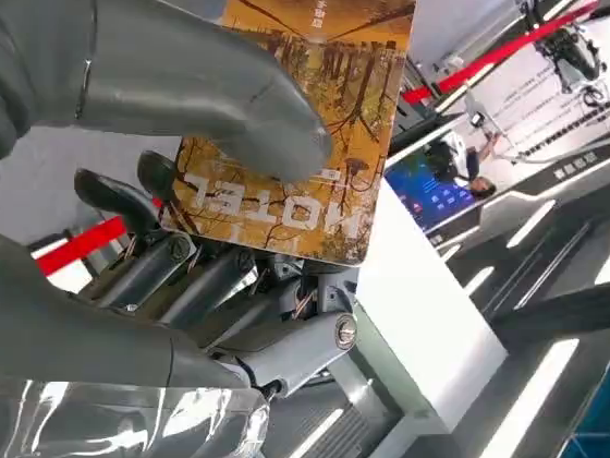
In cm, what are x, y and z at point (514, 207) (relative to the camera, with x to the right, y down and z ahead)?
(305.4, -31.1, 678.3)

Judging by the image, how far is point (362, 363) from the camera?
3935 millimetres

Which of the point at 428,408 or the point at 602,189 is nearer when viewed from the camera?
the point at 428,408

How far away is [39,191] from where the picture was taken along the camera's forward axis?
2.529m

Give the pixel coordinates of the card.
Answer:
(341, 51)

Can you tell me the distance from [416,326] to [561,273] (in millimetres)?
2321

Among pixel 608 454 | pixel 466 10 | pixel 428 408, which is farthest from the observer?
pixel 466 10

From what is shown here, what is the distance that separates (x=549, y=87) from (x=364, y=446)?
16.112 feet

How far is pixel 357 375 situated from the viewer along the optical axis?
399.9 centimetres

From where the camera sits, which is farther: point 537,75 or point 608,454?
point 537,75

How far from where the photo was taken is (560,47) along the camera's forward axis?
17.477ft

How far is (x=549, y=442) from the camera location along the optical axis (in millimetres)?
2748

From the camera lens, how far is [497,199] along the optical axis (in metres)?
6.848

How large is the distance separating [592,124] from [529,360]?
3.667 meters

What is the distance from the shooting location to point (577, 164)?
617.1cm

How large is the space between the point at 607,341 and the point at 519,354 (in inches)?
29.56

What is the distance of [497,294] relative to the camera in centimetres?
521.3

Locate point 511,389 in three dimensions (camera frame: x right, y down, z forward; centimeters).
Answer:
(157.1, 122.3, 353.8)
